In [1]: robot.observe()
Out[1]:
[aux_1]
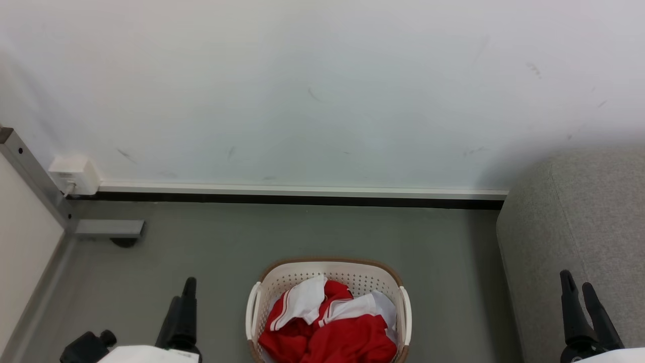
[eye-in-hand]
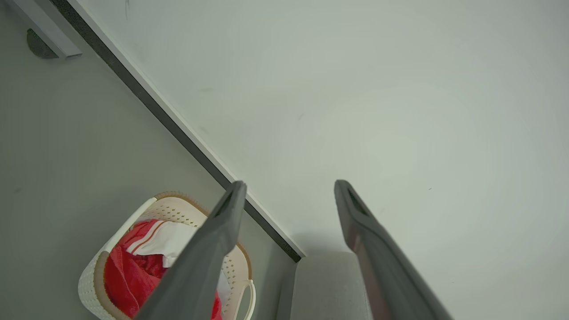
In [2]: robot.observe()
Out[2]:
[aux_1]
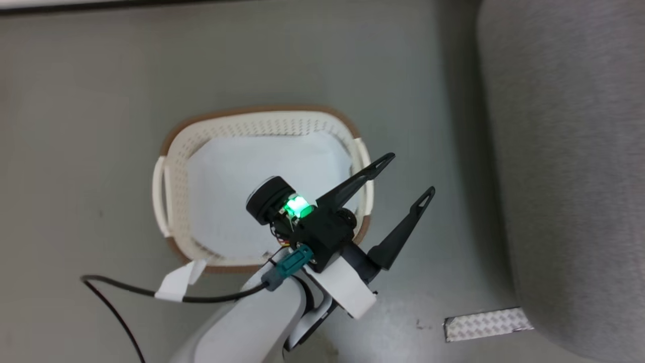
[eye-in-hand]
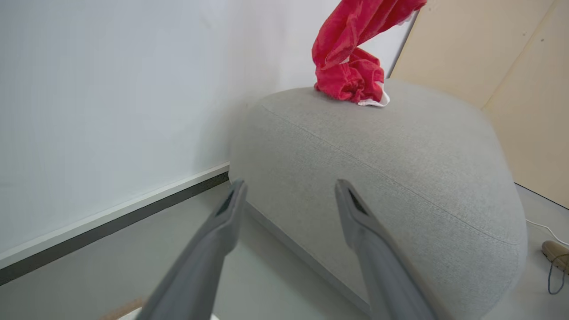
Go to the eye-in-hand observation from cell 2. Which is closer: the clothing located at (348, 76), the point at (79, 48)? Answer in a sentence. That would be the point at (79, 48).
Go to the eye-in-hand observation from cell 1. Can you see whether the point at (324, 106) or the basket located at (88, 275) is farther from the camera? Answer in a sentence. The point at (324, 106) is more distant.
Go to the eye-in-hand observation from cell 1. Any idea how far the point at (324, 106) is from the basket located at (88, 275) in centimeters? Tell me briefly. Close to 57.4 centimeters.
